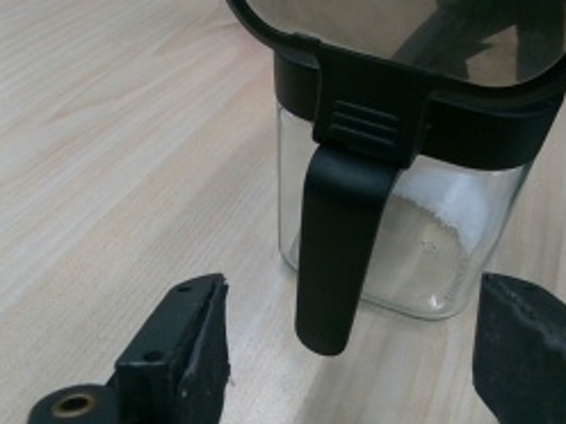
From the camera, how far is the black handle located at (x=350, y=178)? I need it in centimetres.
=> It's about 10.5 centimetres away.
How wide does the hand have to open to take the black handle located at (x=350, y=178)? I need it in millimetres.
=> That'd be about 16 millimetres.
